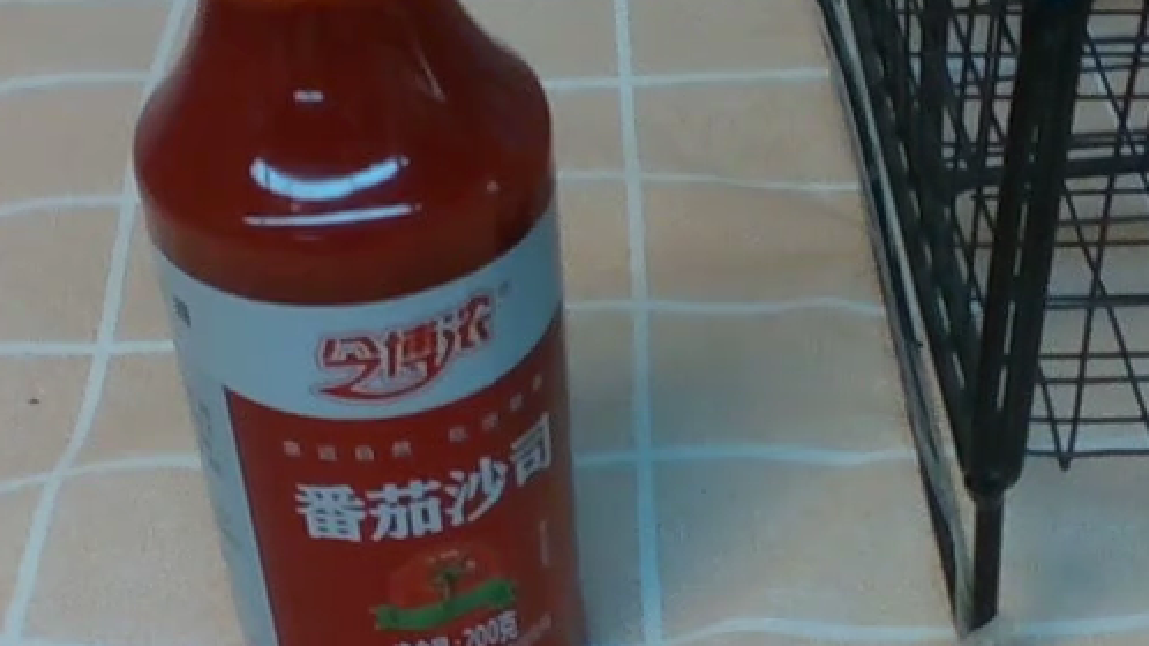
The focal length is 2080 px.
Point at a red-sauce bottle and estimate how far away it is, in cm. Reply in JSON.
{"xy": [347, 160], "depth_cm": 23.5}
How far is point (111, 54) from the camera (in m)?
0.45
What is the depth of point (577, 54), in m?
0.45
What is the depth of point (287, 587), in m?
0.28
